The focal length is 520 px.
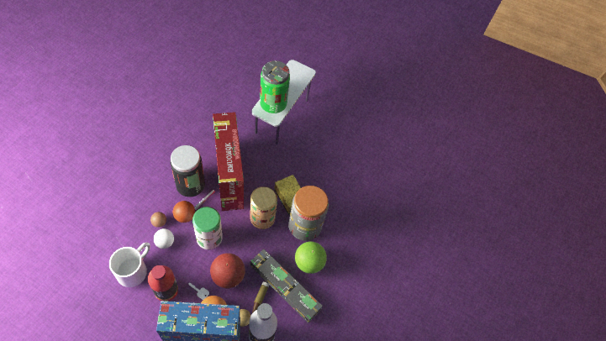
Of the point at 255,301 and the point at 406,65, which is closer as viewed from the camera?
the point at 255,301

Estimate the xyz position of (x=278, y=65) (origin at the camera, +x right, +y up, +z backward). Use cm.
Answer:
(-6.2, 26.5, -131.3)

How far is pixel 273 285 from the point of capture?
127.3 cm

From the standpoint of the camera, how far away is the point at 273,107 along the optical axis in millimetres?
1376

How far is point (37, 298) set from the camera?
122.2 centimetres

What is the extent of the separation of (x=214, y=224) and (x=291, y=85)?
46.7cm

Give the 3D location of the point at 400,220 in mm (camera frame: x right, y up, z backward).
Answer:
(261, -134, -1418)

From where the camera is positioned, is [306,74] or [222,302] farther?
[306,74]

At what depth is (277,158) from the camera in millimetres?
1478

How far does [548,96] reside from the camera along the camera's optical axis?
5.534 feet

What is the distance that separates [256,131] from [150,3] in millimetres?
626

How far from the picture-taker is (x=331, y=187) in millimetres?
1448

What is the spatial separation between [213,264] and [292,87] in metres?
0.535

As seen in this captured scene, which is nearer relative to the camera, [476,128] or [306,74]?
[306,74]

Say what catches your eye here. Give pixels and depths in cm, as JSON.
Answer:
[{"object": "sponge", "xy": [287, 191], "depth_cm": 138.5}, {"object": "box", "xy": [229, 161], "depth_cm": 127.3}, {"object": "jar", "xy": [308, 212], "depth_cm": 123.3}]

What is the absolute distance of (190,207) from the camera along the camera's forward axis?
1323 mm

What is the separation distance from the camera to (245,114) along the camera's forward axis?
154.1 centimetres

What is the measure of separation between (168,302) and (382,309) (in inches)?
21.02
